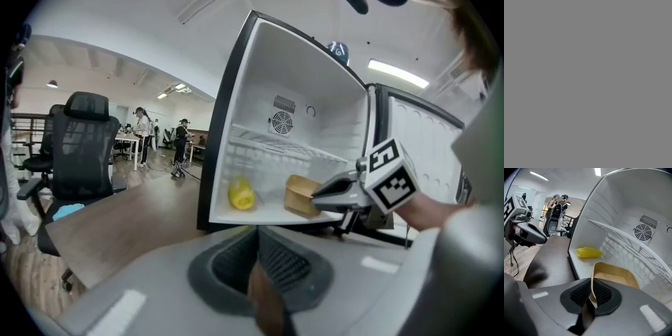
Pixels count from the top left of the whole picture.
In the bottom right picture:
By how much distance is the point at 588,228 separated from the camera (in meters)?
0.22

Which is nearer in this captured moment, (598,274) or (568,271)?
(598,274)

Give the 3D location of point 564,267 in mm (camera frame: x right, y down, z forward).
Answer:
(-113, 73, 219)

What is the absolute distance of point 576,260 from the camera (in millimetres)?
216

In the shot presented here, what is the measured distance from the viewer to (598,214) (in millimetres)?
195

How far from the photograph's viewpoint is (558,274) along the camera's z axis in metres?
0.18

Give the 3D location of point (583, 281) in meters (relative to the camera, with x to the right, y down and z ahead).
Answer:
(-0.009, 0.059, 0.091)

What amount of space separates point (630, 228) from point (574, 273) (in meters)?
0.36

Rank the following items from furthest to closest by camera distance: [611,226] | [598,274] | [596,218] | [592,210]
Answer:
1. [596,218]
2. [592,210]
3. [598,274]
4. [611,226]

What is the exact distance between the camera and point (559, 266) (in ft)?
0.70

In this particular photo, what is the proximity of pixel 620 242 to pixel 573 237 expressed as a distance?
0.816 ft

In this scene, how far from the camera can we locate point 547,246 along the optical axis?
0.29 m

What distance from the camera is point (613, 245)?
27.6cm

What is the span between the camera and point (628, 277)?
0.453ft

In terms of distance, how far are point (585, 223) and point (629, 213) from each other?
10.40 inches

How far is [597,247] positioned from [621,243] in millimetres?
151

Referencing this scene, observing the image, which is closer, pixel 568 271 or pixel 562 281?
pixel 562 281
